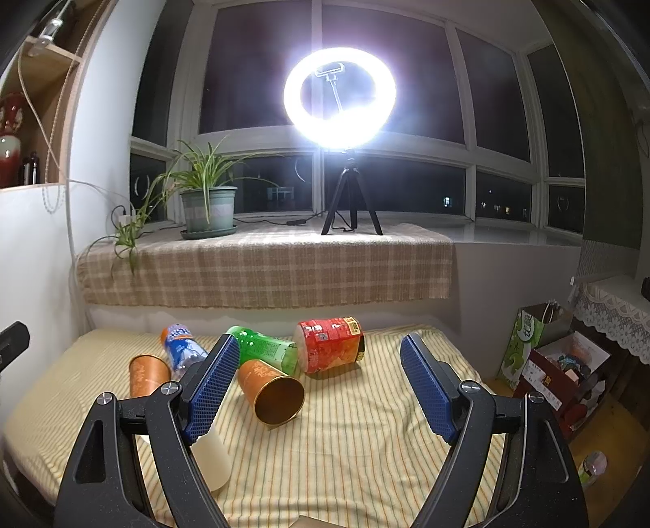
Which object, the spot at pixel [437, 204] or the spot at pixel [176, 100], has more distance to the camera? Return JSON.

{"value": "spot at pixel [437, 204]"}

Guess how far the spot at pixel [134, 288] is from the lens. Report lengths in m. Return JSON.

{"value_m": 0.457}

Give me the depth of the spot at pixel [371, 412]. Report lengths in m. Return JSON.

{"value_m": 0.293}

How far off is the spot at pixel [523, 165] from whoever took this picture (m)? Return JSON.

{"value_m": 1.210}

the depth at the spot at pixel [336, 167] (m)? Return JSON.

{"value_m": 1.164}

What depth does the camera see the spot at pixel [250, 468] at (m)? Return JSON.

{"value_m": 0.205}

